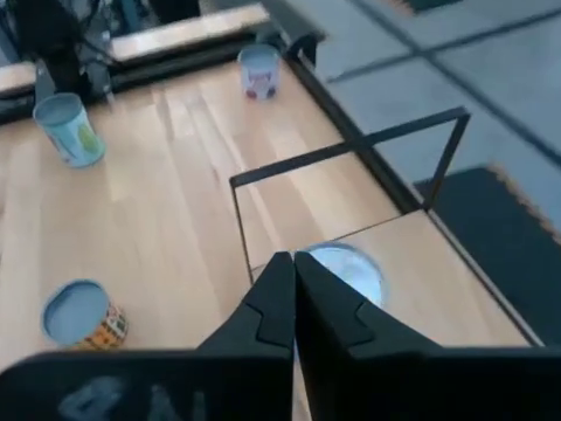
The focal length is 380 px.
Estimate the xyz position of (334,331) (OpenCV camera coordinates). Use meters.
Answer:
(0.009, 0.021, 0.066)

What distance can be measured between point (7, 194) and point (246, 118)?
1.194ft

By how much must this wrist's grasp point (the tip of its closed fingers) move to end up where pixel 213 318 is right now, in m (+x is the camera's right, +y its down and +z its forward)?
(-0.076, 0.096, 0.286)

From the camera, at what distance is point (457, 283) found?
363 mm

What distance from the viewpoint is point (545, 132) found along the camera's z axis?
177.4 cm

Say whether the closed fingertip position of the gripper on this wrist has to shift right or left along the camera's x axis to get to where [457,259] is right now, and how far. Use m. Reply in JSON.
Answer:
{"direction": "right", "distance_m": 0.168}

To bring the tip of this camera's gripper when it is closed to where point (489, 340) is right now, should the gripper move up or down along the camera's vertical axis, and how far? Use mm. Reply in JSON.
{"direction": "down", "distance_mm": 93}

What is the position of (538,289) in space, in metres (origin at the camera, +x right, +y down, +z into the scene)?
(0.852, 0.261, 1.292)

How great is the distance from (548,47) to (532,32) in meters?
0.175

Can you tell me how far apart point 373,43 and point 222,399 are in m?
2.546

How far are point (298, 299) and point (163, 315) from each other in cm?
35.0

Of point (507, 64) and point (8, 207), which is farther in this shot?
point (507, 64)

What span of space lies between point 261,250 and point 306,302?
363mm

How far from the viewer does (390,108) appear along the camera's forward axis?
1.927 metres

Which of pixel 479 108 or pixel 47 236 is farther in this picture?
pixel 479 108

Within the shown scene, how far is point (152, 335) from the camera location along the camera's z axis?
1.268 feet

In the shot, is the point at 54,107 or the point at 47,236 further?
the point at 54,107

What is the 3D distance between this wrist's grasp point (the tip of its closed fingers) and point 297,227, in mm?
352

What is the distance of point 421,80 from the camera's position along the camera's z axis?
6.744 ft

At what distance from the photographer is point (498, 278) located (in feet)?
4.321

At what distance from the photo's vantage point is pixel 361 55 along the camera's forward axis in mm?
2225

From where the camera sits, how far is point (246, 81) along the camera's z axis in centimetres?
60.0

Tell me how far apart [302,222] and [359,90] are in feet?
5.698

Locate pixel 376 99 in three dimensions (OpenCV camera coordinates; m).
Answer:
(0.494, -0.571, 1.972)

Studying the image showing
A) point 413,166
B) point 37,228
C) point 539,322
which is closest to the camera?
point 37,228

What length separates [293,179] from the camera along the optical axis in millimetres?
508

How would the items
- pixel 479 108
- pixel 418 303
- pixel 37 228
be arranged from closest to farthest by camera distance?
pixel 418 303 → pixel 37 228 → pixel 479 108
